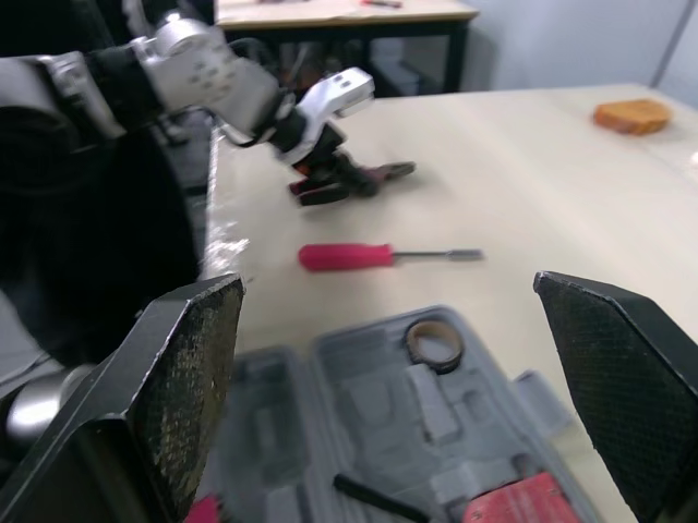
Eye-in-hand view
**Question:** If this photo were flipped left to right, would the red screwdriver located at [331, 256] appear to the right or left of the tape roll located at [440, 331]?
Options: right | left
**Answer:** right

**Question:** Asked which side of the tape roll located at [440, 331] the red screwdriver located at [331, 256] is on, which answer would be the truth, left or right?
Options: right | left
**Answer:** left

